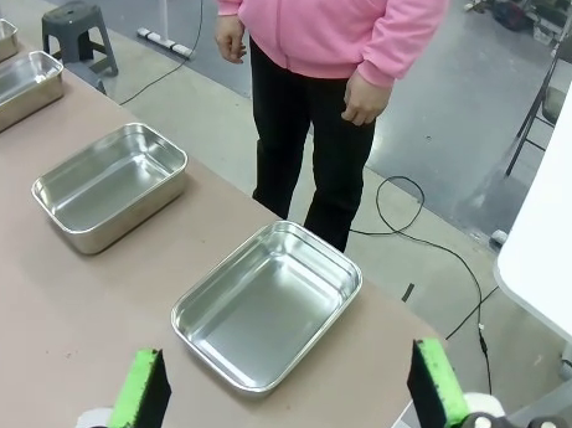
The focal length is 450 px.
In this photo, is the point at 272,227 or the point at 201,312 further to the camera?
the point at 272,227

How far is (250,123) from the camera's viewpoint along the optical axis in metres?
2.16

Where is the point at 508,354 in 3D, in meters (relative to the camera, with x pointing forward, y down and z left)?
(1.446, 0.503, -0.819)

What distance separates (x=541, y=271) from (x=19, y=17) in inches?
143.29

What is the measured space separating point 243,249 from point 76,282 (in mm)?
207

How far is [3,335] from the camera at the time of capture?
42.3 cm

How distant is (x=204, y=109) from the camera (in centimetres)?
219.9

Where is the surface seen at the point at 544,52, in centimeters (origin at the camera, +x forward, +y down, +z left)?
(333.9, -144.2, -229.4)

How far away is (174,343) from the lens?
452 millimetres

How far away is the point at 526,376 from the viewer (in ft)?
4.54

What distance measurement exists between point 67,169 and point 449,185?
1809 mm

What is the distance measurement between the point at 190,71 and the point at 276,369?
2.26 metres

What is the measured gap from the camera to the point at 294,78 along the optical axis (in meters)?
1.09

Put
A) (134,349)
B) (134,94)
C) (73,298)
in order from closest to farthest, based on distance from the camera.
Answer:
(134,349), (73,298), (134,94)

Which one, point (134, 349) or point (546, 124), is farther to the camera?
point (546, 124)

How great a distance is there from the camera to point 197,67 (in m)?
2.44

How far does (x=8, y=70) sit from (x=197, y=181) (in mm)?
463

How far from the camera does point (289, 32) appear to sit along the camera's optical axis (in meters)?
0.85

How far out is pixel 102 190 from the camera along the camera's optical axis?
577mm

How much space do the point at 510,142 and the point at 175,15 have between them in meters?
2.33

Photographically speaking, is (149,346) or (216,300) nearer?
(149,346)

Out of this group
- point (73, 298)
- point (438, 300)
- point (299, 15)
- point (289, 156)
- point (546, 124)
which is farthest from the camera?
point (546, 124)

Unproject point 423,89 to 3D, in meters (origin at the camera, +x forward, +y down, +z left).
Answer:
(2.532, -0.745, -0.827)
